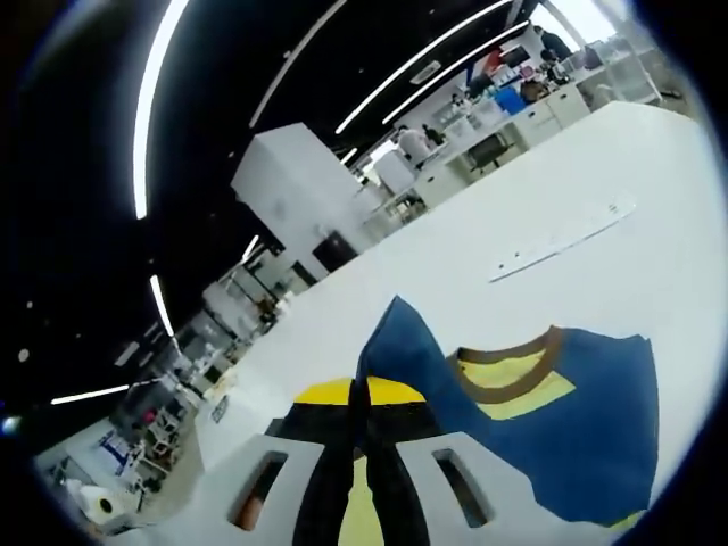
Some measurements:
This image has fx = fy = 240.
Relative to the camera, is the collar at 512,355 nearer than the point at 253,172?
Yes
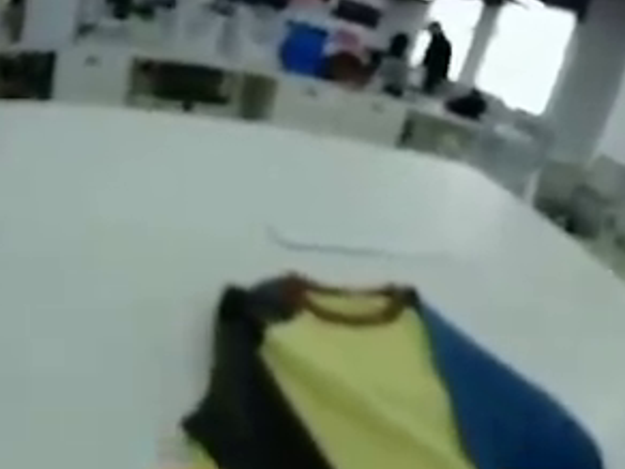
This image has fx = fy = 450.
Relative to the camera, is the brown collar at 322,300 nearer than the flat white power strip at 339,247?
Yes
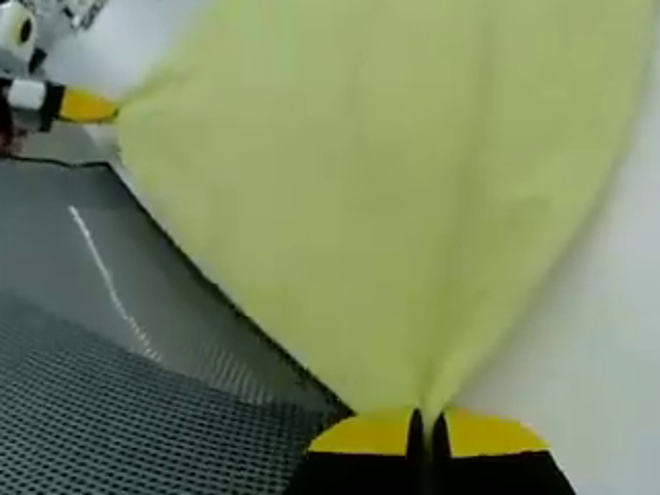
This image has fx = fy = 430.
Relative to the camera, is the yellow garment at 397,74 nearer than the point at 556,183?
No
